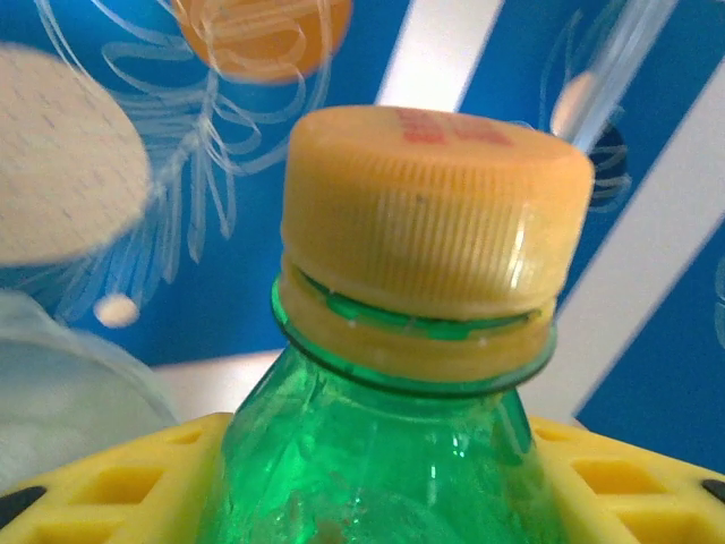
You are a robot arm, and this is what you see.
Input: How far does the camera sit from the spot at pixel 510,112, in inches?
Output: 24.4 inches
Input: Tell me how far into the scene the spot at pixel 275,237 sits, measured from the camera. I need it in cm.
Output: 50.8 centimeters
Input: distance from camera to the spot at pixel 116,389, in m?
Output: 0.289 meters
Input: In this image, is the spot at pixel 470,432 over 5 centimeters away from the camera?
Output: yep
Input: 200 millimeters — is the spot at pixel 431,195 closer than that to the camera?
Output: yep
